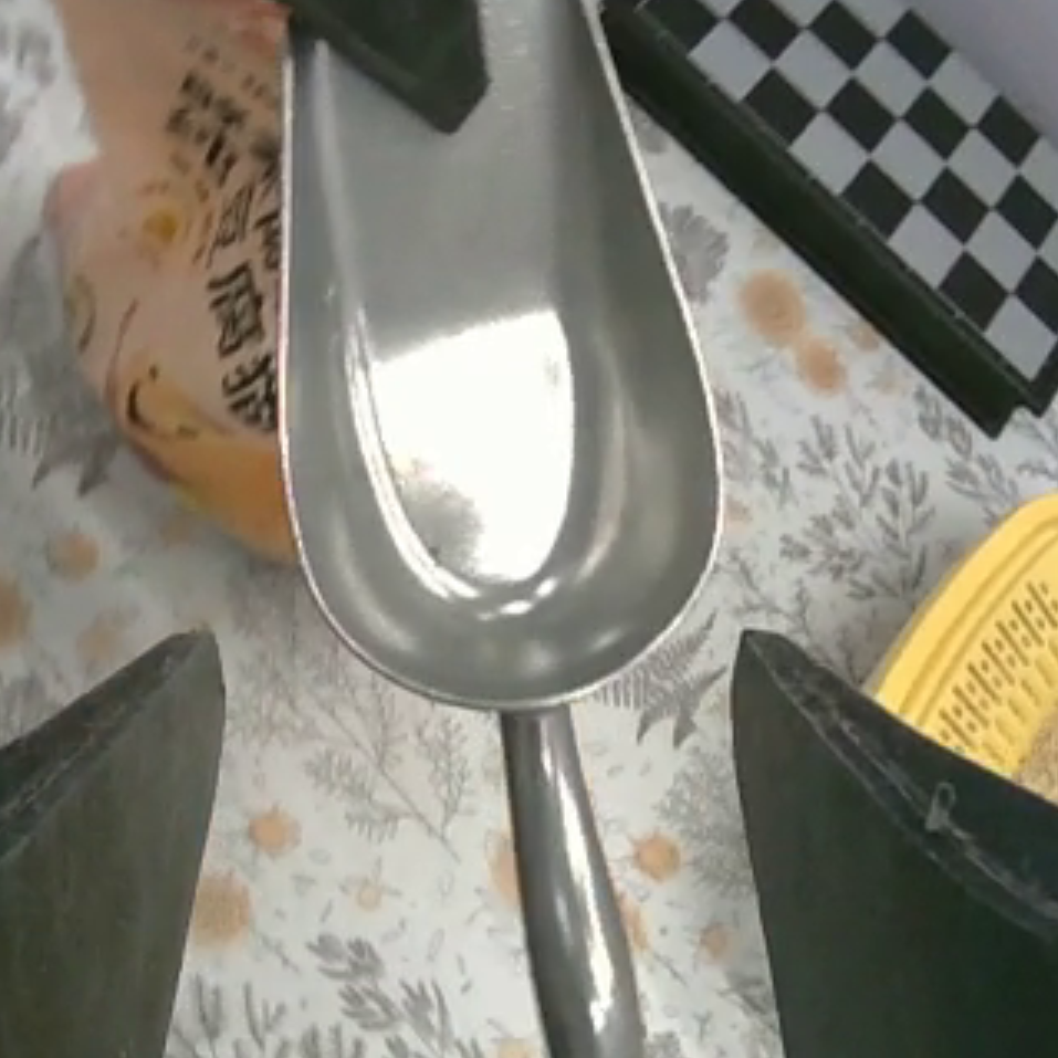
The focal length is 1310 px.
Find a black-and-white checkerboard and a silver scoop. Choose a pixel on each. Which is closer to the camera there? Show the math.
Black-and-white checkerboard: pixel (777, 14), depth ≈ 69.9 cm
Silver scoop: pixel (499, 422), depth ≈ 25.5 cm
Compare the depths: 25.5 < 69.9
Closer to the camera: silver scoop
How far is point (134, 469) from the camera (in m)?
0.553
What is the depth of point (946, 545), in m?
0.684
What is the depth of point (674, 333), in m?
0.248
